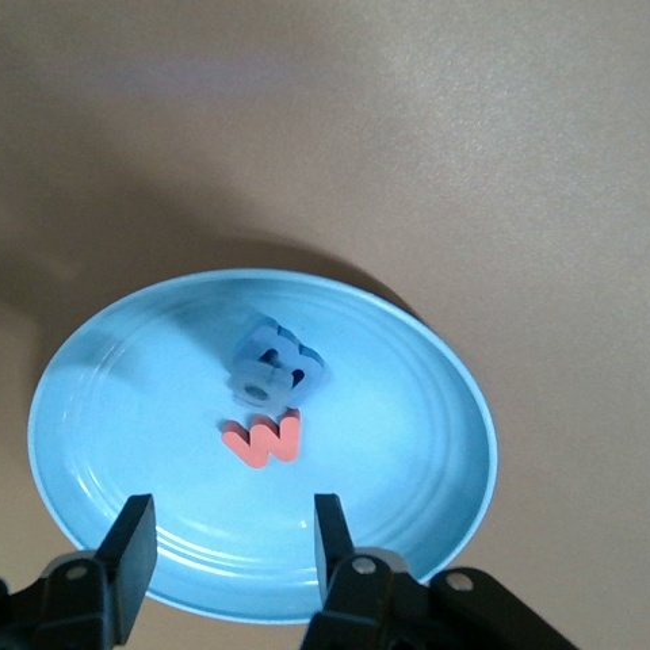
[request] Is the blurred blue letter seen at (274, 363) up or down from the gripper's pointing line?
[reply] up
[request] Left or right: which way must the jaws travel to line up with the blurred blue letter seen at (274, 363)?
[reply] right
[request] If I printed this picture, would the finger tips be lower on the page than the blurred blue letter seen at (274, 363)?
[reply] yes
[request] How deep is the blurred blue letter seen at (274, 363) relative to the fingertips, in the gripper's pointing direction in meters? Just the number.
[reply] 0.054
